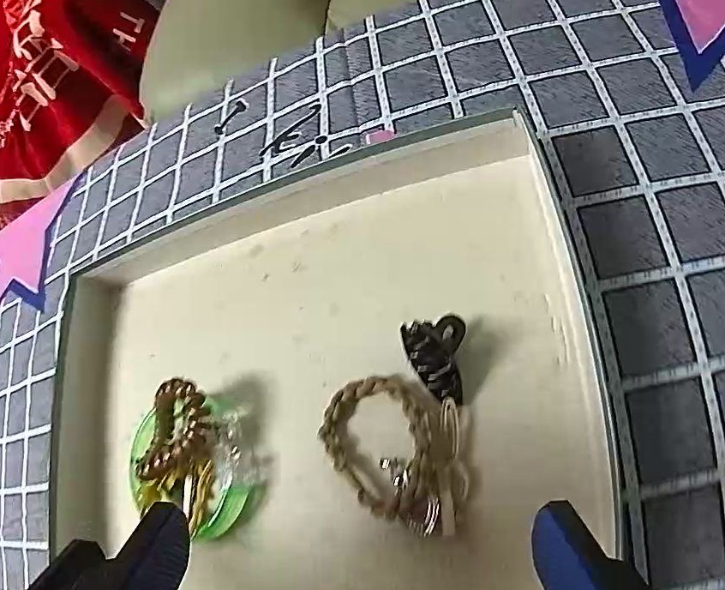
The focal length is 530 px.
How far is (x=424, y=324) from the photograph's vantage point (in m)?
0.211

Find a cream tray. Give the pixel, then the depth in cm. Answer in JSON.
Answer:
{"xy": [288, 293], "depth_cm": 26.4}

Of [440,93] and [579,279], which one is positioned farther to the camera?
[440,93]

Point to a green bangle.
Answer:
(230, 511)

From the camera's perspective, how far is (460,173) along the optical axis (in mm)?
249

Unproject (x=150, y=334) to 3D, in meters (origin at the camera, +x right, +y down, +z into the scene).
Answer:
(-0.126, 0.021, 0.297)

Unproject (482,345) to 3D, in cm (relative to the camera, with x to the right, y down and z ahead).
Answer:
(5.0, 2.0, 21.4)

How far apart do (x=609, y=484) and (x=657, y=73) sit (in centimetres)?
21.1

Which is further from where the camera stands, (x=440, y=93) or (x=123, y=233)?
(x=123, y=233)

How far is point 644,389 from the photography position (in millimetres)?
182

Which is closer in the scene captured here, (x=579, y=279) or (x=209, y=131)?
(x=579, y=279)

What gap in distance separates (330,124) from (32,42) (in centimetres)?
63.8

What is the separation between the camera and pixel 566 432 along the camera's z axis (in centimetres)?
18.7

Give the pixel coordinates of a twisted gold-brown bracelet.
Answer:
(382,430)

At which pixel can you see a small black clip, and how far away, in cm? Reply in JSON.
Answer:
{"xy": [438, 345], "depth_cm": 20.2}

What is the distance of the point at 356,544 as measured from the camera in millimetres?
202

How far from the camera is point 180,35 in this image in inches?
22.00

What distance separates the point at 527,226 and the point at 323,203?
0.103 m

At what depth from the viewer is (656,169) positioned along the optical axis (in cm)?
21.4

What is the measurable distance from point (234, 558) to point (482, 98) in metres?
0.265

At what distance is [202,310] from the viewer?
285mm
